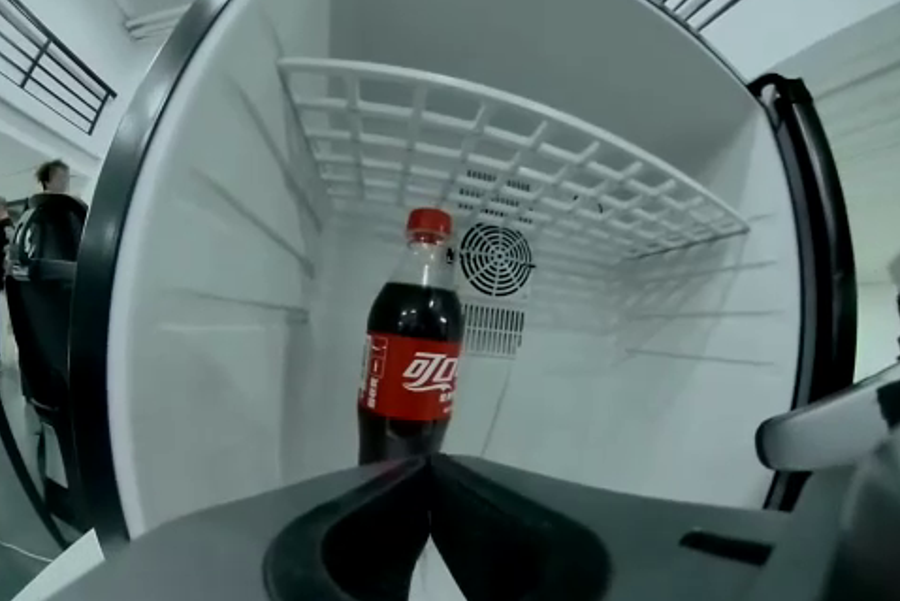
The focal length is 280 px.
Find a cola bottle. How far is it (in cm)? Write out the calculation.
Location: (417, 324)
Edge pixels: (368, 332), (460, 343)
Span in the image = sqrt((460 - 368)^2 + (343 - 332)^2) = 93 px
Physical span: about 5.4 cm
Distance = focal length * physical span / span in the image = 280 * 5.4 / 93 = 16.3 cm
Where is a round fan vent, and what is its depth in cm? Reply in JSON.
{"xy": [496, 257], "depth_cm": 28.2}
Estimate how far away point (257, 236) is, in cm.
12.9
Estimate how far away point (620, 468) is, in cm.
27.5
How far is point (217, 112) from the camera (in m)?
0.074
